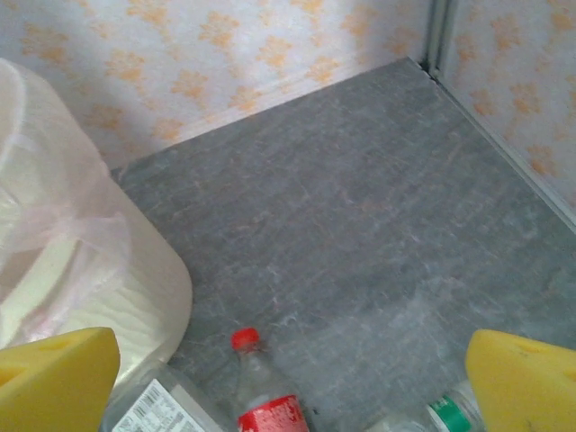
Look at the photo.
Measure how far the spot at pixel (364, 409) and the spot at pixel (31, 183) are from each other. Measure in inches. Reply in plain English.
I'd say 14.0 inches.
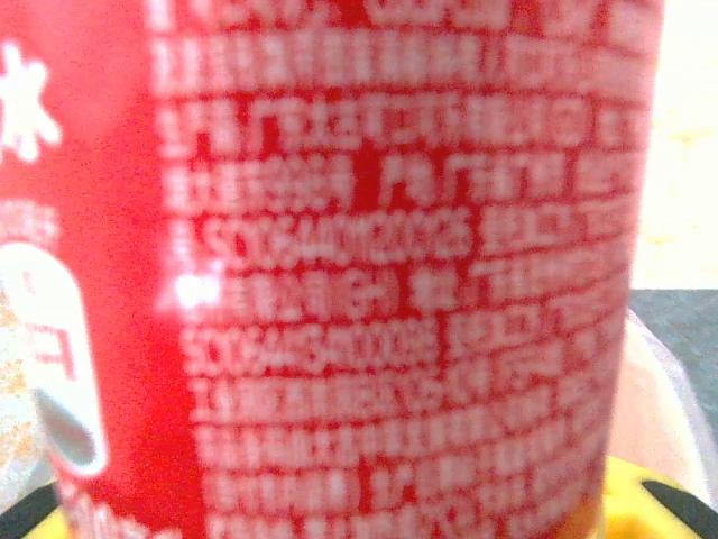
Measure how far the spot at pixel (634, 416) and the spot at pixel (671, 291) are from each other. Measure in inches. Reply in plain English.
I'd say 14.9 inches.
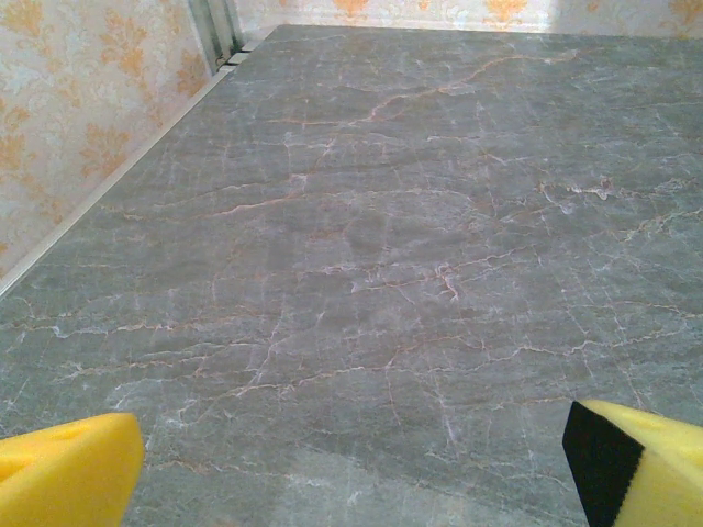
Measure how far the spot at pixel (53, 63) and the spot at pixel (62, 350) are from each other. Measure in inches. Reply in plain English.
I'd say 9.2 inches.
